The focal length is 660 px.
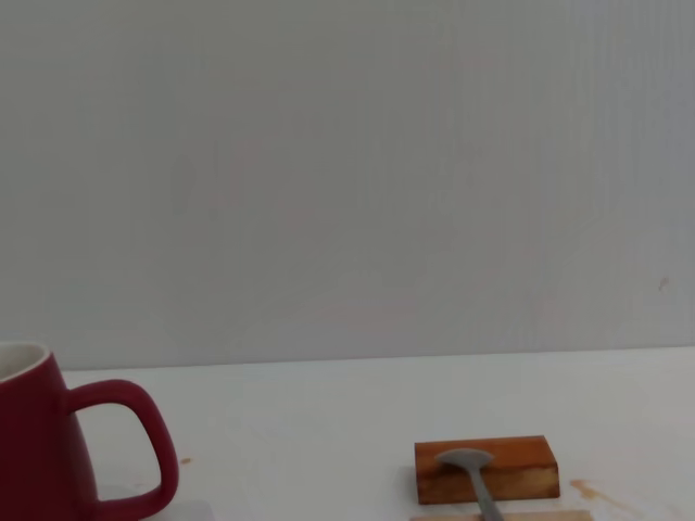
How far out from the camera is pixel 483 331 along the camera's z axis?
19.00 inches

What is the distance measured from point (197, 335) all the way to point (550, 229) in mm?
273

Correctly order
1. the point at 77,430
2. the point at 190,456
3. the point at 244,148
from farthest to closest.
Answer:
1. the point at 244,148
2. the point at 190,456
3. the point at 77,430

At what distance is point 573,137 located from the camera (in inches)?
17.40

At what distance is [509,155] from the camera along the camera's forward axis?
449 mm

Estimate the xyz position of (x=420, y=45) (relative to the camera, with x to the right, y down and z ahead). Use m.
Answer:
(0.043, -0.143, 0.434)

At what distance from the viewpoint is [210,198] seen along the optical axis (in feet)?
1.560

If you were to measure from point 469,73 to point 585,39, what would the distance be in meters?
0.075

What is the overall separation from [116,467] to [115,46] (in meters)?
0.276

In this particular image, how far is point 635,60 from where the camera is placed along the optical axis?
16.76 inches

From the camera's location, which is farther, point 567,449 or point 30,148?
point 30,148

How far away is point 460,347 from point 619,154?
17.3 centimetres

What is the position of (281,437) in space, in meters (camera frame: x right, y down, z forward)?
(-0.042, 0.100, 0.375)

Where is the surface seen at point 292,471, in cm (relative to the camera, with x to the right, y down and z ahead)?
(-3.2, 10.7, 33.6)

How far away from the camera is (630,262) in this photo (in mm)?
460

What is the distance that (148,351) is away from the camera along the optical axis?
0.515m

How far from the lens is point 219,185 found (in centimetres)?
47.2

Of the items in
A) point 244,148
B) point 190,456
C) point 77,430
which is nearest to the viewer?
point 77,430

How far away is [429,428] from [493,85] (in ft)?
0.743

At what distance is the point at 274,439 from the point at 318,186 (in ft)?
0.594

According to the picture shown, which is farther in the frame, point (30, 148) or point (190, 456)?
point (30, 148)

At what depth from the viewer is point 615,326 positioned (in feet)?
1.545
